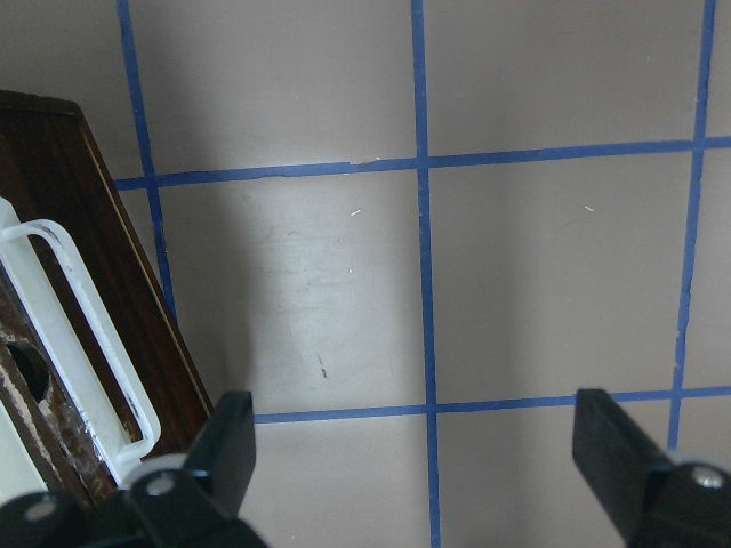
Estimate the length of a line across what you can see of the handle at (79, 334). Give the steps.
Actual span ≈ 16.5 cm
Edge pixels: (22, 222), (141, 456)
Span in pixels = √((141 - 22)² + (456 - 222)²) = 263 px
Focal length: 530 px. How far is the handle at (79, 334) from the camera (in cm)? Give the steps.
Depth = focal length · actual span / span in pixels = 530 · 16.5 / 263 = 33.3 cm
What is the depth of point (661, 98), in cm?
44.8
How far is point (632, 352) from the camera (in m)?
0.503
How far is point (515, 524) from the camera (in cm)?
55.0
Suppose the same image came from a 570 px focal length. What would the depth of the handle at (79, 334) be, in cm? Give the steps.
Depth = focal length · actual span / span in pixels = 570 · 16.5 / 263 = 35.8 cm
